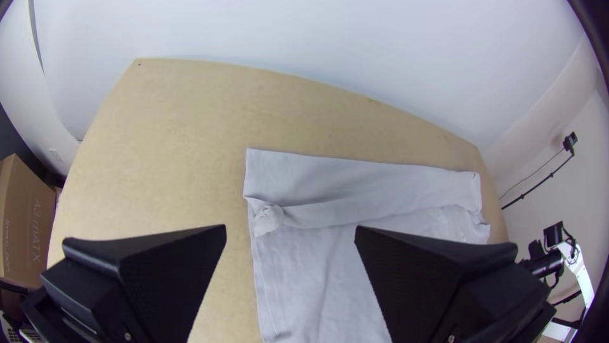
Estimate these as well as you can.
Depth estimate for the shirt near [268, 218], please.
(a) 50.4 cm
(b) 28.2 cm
b
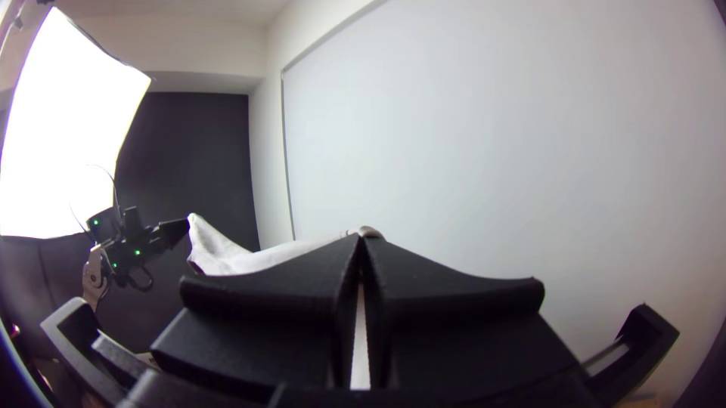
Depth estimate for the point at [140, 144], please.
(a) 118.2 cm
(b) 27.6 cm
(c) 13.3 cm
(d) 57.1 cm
a
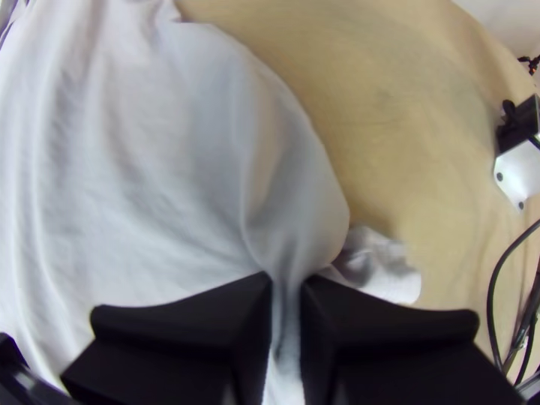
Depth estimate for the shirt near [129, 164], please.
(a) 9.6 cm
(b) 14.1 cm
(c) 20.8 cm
b
